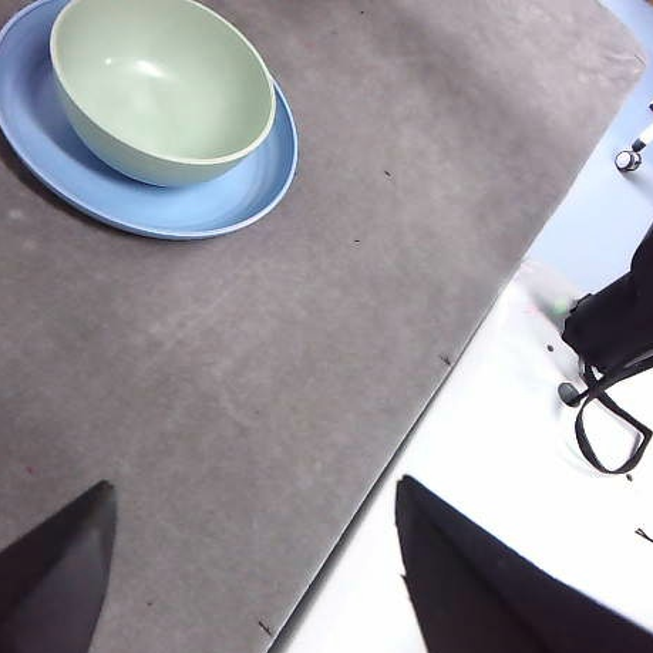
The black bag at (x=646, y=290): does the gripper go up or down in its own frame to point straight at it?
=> Move down.
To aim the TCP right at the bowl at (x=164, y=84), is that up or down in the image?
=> Up, in its own frame.
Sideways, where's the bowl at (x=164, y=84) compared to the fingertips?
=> Around 6.7 centimetres to the left.
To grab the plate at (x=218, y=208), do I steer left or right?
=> Left, no doubt.
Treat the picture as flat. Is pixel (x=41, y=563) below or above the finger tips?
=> Pixel (x=41, y=563) appears below the finger tips in the picture.
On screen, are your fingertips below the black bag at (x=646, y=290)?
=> Yes.
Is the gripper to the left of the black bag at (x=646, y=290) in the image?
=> Yes
